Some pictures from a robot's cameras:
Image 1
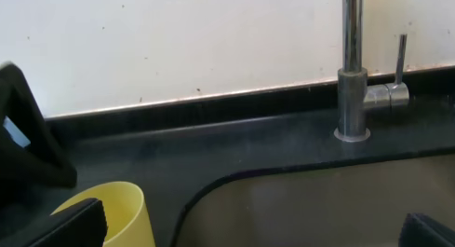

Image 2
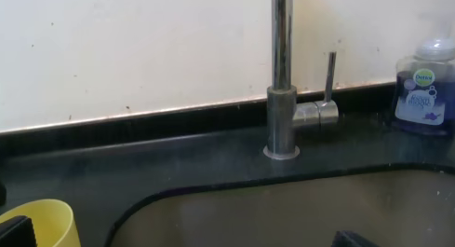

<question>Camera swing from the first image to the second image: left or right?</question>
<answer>right</answer>
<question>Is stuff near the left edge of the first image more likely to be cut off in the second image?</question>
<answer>yes</answer>
